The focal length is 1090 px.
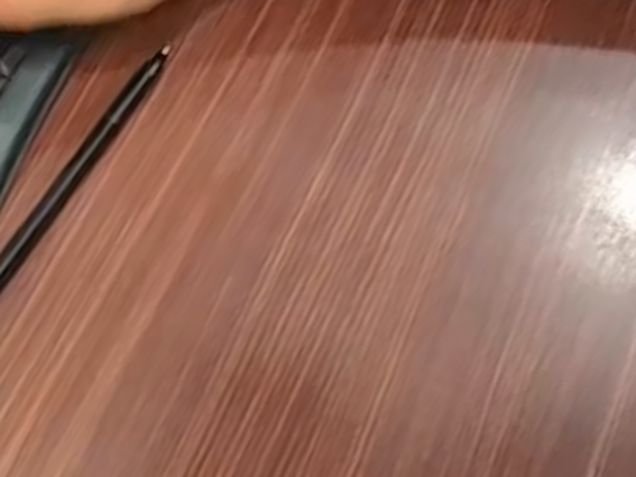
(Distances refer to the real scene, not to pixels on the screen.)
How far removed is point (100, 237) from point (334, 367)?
0.096 m

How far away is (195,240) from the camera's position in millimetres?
387

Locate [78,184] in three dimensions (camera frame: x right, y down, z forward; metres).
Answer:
(-0.086, -0.019, 0.395)

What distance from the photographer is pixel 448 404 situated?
0.363 meters

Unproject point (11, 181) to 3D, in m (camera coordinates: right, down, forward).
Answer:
(-0.109, -0.020, 0.389)

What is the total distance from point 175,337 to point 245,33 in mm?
126

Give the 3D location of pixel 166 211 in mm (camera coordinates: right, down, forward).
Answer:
(-54, -10, 391)

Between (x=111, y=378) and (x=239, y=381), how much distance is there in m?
0.043

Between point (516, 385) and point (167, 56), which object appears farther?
point (167, 56)

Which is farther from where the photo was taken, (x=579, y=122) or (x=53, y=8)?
(x=579, y=122)

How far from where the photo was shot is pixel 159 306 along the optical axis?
37.7 cm

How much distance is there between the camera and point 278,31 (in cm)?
42.4

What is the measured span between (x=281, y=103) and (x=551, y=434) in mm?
156

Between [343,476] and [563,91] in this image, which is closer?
[343,476]

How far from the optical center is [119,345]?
37.1cm

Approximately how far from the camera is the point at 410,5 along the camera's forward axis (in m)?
0.426

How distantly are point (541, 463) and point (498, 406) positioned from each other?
0.024 meters

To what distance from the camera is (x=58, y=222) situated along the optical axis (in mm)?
390

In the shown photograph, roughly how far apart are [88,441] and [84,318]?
0.044 meters

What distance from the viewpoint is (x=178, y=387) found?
1.196 feet

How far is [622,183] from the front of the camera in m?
0.396
